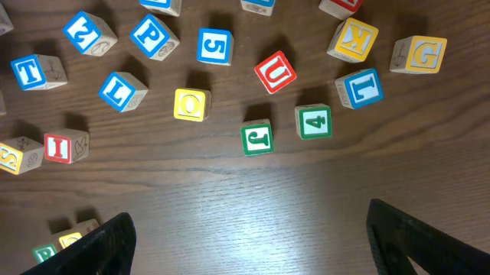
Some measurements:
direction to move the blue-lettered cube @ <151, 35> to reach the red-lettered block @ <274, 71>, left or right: right
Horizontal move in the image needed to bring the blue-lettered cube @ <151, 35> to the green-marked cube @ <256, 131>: right.
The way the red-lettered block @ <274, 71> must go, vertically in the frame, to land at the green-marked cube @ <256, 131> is down.
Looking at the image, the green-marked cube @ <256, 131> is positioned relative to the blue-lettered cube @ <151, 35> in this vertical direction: down.
